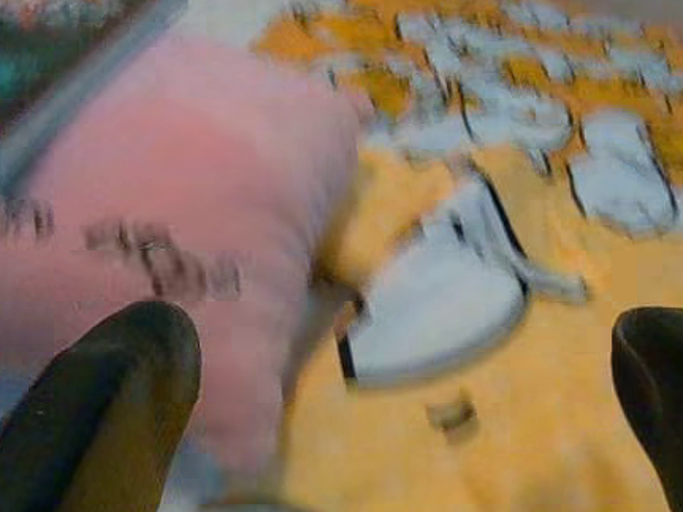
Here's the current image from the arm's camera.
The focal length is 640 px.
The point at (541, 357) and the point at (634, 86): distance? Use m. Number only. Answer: 0.656
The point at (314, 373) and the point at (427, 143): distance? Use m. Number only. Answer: 0.320
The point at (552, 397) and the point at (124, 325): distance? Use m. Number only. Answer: 0.252
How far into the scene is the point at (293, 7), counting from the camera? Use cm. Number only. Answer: 89.0
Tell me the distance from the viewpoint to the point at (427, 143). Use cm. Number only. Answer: 57.8
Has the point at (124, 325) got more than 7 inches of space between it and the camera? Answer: no
